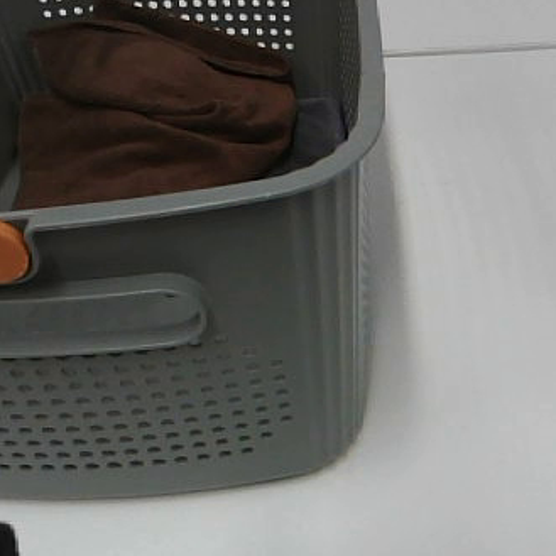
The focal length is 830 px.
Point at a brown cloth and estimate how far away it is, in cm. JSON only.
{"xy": [152, 112], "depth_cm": 57.0}
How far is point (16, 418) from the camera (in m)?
0.364
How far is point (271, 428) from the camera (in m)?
0.384
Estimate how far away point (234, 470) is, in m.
0.406
